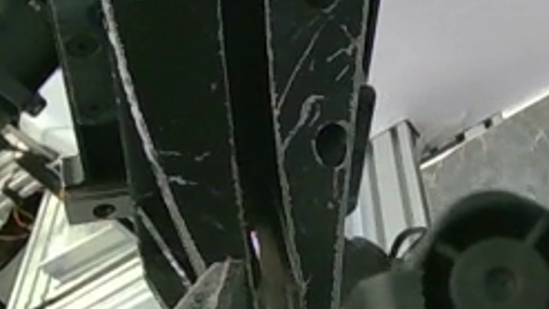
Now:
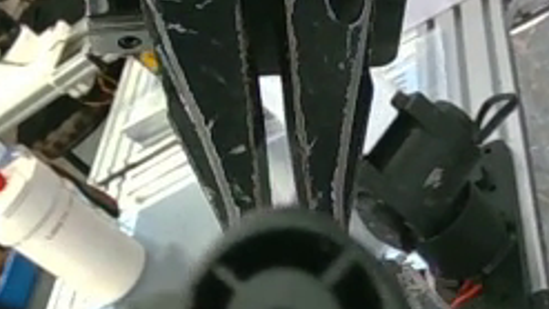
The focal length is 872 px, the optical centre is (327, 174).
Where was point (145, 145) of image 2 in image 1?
[64, 280]
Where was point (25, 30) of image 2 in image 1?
out of view
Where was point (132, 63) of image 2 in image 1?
[49, 198]
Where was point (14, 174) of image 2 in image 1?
out of view
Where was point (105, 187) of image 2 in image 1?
out of view
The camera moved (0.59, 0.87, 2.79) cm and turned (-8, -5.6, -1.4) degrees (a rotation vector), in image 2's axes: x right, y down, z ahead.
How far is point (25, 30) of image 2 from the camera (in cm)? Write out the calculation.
Same point in image 1: out of view, so can't triangulate
Depth ≈ 146.6 cm
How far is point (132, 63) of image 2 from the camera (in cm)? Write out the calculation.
Same point in image 1: (49, 198)
Lens distortion: small
Without the rotation = (49, 198) rotated by (8, 5.6, 1.4) degrees = (140, 71)
Shift in x = 140 − 132 = 8 px, too small to triangulate
Depth ≈ 128.9 cm
